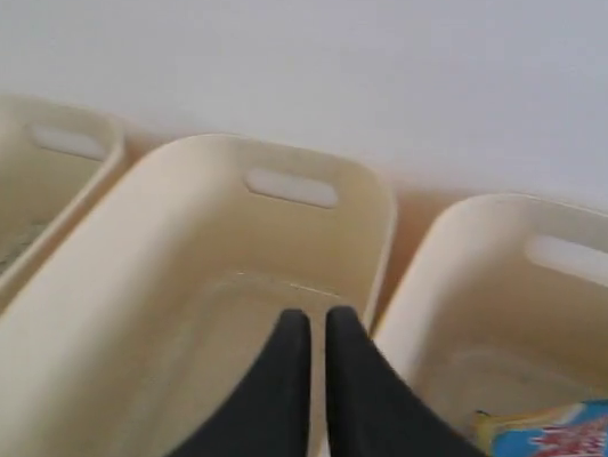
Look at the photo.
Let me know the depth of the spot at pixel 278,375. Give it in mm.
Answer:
89 mm
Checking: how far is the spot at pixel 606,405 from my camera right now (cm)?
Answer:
31 cm
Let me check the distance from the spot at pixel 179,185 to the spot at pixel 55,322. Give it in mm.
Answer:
132 mm
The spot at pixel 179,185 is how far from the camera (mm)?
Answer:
419 mm
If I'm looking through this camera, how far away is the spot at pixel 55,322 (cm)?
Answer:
33 cm
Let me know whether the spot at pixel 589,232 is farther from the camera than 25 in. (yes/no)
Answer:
No
